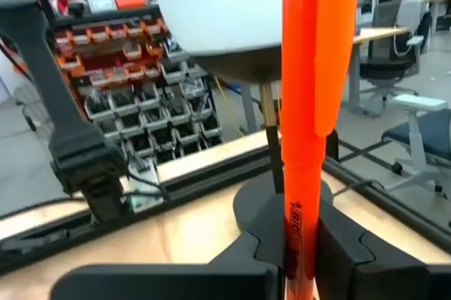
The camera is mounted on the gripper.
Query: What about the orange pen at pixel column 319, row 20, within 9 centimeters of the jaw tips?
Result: yep
